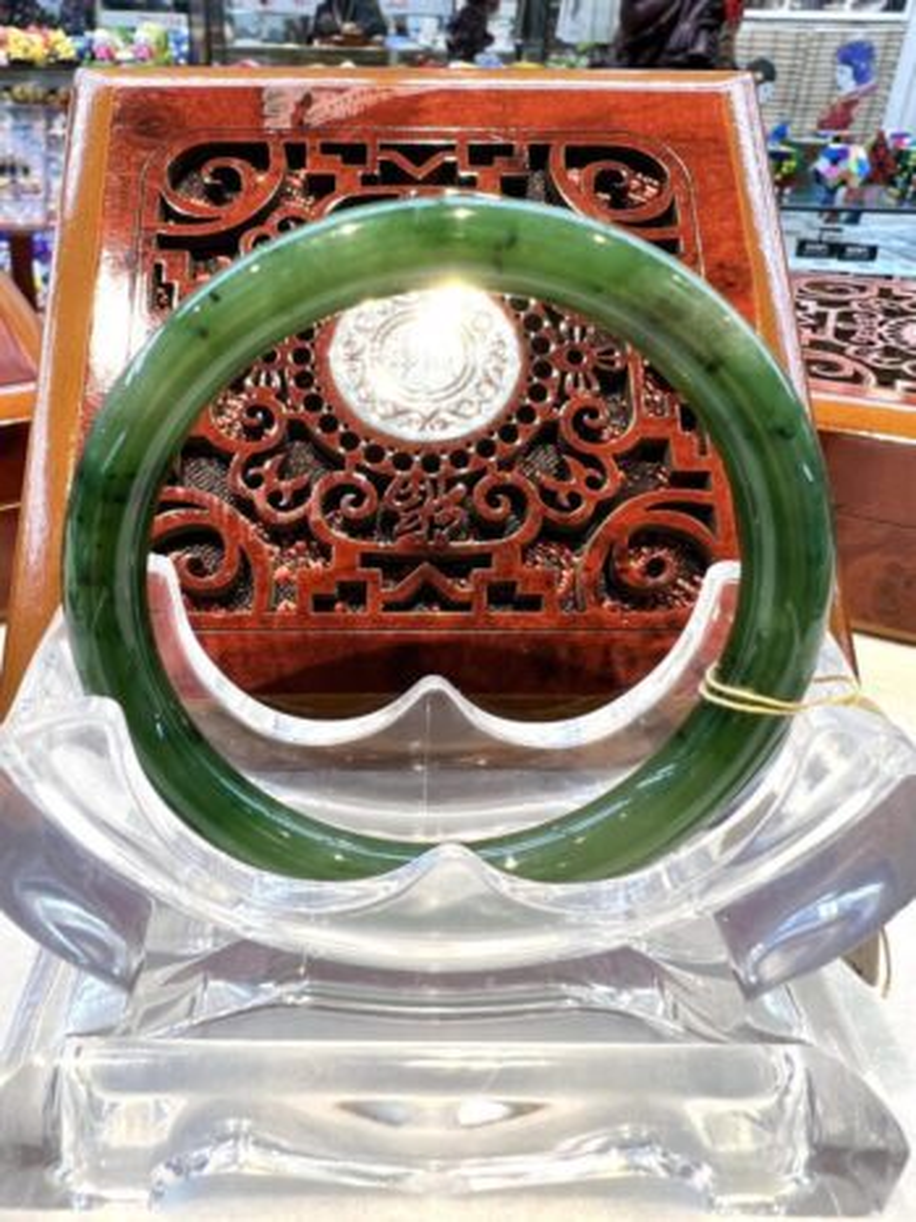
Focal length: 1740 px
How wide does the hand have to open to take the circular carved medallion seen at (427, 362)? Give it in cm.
roughly 2.5 centimetres
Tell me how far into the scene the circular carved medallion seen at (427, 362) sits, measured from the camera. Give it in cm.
roughly 22.9 centimetres
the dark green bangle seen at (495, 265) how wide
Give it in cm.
roughly 7.7 centimetres
